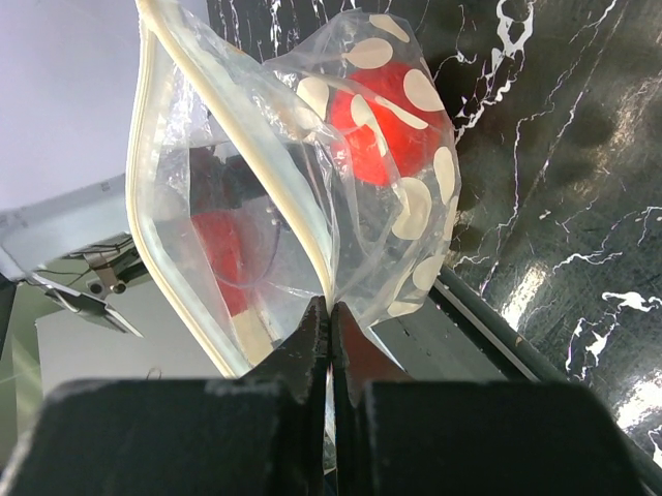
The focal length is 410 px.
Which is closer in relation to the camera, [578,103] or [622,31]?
[622,31]

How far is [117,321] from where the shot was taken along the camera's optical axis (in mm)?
882

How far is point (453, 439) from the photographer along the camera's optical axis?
3.1cm

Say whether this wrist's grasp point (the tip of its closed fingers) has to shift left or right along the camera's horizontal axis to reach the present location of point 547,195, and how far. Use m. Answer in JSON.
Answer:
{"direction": "right", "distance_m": 0.123}

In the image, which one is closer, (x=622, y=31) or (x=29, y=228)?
(x=622, y=31)

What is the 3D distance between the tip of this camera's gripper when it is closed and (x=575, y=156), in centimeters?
15.5

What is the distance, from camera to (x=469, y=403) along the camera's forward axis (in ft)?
0.108

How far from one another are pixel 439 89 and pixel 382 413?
0.276 meters

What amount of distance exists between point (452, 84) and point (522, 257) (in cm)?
12.1

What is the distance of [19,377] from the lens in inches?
115.70

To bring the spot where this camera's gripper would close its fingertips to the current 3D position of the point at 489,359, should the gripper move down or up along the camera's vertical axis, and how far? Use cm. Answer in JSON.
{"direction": "down", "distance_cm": 6.5}

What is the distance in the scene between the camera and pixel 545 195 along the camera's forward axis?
230 mm

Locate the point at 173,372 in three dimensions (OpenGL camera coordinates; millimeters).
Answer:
(-923, -685, -2297)

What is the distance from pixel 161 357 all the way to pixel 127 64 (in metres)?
2.008

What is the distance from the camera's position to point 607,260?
0.211 metres

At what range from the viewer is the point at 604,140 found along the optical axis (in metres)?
0.193

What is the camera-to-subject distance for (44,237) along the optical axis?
1.423 feet

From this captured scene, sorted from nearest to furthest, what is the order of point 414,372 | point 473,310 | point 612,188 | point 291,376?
point 291,376
point 612,188
point 473,310
point 414,372

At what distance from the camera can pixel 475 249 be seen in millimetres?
293

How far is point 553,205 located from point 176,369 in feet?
7.964

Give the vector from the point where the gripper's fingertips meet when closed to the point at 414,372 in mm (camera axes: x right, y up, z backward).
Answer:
(84, -106, -273)

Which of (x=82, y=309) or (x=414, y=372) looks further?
(x=82, y=309)

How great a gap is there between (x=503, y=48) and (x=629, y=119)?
78mm

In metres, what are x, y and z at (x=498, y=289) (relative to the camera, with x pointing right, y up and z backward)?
(0.116, -0.027, -0.287)

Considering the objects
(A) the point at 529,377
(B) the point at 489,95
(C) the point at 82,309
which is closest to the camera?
(B) the point at 489,95

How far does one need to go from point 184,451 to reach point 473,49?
10.43 inches

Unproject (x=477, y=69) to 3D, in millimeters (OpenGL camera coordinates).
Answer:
(85, 109, -241)
